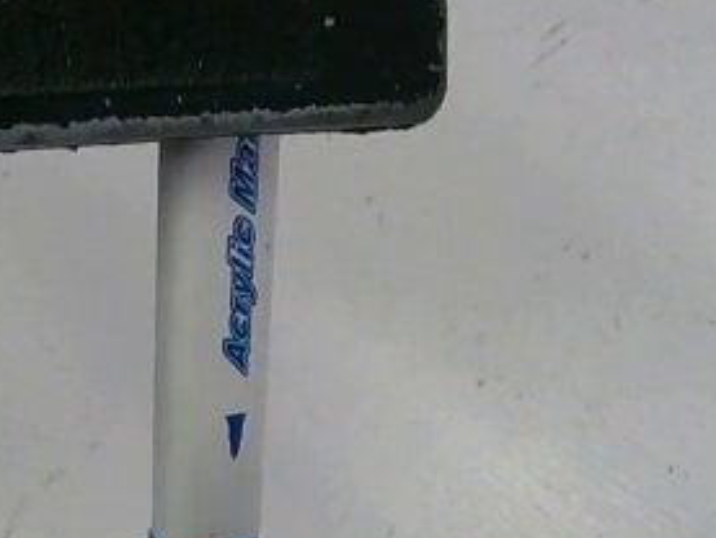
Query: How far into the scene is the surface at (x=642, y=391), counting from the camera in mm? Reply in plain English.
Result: Its depth is about 343 millimeters.
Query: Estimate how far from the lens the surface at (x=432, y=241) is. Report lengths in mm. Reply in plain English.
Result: Roughly 408 millimeters.
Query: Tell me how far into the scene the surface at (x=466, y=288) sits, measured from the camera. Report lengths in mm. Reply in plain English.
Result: Close to 390 millimeters.
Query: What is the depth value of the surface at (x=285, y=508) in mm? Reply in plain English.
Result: The surface at (x=285, y=508) sits about 367 millimeters away.
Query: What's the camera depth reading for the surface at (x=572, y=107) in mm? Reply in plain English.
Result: It's about 417 millimeters away.
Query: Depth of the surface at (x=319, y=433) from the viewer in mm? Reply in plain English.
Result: Depth: 379 millimeters.
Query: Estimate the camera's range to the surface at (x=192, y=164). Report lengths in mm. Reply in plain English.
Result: Roughly 100 millimeters.
